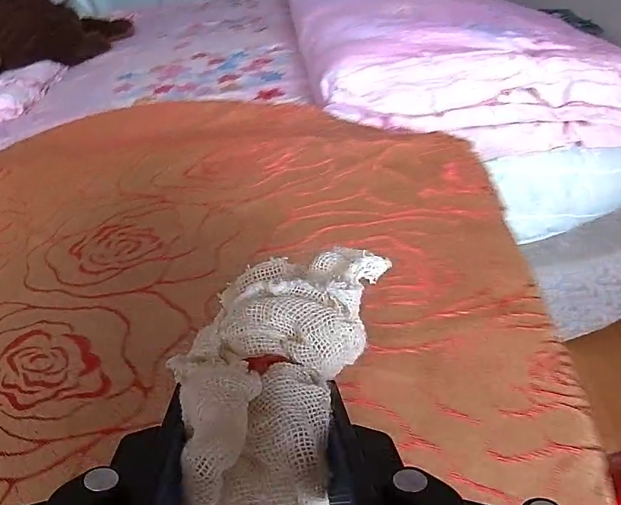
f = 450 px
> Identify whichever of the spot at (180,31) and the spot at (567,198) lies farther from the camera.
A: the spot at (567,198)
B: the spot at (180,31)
B
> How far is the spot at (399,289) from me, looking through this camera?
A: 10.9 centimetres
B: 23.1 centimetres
B
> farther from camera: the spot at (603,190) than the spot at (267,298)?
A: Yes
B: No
A
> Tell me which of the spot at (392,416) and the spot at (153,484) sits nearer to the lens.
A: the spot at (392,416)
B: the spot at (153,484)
B
